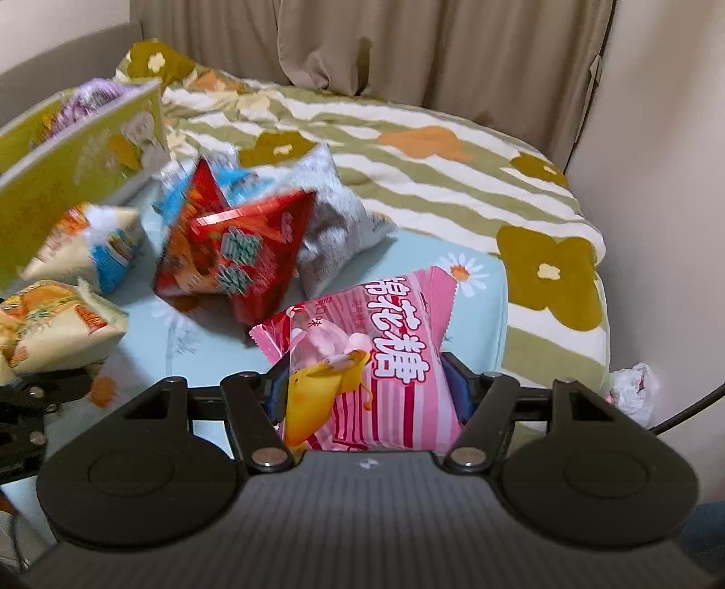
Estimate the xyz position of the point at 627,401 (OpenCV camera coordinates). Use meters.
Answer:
(0.539, 0.248, 0.512)

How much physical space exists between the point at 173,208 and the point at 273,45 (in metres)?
1.329

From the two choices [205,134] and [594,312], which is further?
[205,134]

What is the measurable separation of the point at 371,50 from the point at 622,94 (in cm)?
91.2

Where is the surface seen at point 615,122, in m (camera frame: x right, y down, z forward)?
(0.827, -0.530, 0.805)

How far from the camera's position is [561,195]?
2.665ft

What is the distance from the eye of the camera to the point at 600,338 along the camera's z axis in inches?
19.25

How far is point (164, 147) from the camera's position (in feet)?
1.169

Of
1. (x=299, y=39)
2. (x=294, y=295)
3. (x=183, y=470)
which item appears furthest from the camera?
(x=299, y=39)

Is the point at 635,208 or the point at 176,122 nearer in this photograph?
the point at 635,208

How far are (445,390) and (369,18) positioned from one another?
51.59 inches

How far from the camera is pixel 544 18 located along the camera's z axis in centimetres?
82.8

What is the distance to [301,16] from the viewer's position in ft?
3.219

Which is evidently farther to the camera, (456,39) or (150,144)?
(456,39)

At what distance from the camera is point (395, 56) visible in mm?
1089

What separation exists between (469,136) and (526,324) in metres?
0.701

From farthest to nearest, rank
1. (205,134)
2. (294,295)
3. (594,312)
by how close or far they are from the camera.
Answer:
(205,134), (594,312), (294,295)

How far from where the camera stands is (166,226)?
249 mm

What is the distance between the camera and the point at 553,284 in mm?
563

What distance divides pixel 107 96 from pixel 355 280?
0.363 metres

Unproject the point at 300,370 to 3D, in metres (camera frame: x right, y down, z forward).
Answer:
(-0.023, 0.031, 0.113)

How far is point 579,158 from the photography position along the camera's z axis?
1.055 m

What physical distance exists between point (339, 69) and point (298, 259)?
122.7cm
